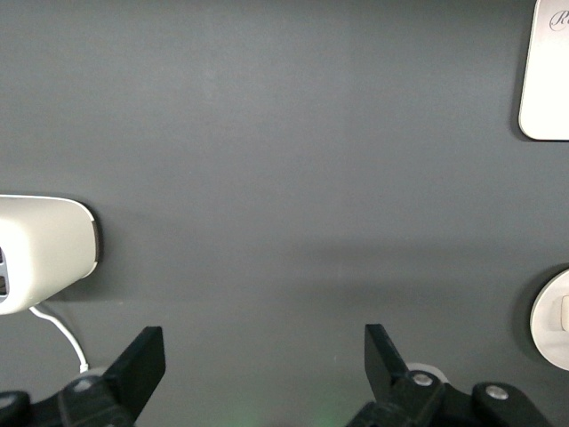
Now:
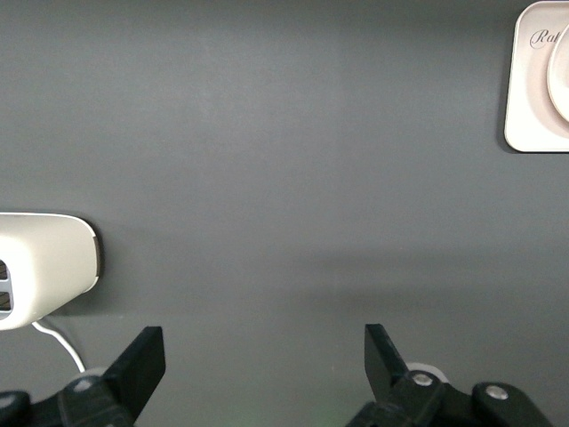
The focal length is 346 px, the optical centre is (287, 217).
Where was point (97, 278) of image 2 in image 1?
[96, 264]
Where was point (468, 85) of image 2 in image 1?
[482, 70]
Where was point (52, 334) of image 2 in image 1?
[49, 319]
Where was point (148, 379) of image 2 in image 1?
on the gripper
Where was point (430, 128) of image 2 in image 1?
[442, 114]
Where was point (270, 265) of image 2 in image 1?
[273, 253]
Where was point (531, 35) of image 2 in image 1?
[551, 16]
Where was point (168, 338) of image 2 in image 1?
[168, 325]
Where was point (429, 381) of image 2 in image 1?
on the gripper
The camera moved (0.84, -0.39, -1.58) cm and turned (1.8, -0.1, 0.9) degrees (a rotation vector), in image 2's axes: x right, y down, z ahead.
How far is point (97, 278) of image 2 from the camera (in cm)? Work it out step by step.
In image 1: (96, 264)
Lens distortion: small
Without the rotation = (96, 264) rotated by (-1.8, 0.1, -0.9) degrees = (97, 278)
Parallax in x = 97 − 97 = 0 px, too small to triangulate
Depth ≈ 58.2 cm
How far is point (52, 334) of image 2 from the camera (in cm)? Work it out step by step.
In image 1: (49, 319)
Lens distortion: small
Without the rotation = (49, 319) rotated by (-1.8, 0.1, -0.9) degrees = (49, 335)
Parallax in x = 49 − 52 = -3 px, too small to triangulate
Depth ≈ 60.4 cm
